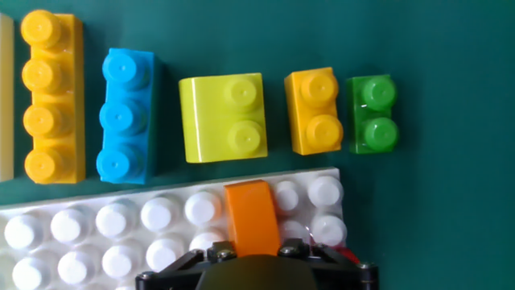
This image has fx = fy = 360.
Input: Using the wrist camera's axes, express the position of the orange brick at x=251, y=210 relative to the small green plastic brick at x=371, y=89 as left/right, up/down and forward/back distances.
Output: Left by 91mm; down by 83mm; back by 58mm
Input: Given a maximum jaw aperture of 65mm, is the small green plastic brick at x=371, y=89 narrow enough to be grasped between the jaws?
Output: Yes
